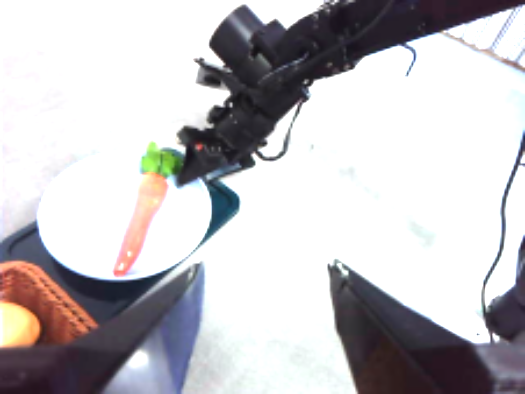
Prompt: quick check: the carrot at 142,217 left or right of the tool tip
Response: left

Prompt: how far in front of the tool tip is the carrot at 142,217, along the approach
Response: about 320 mm

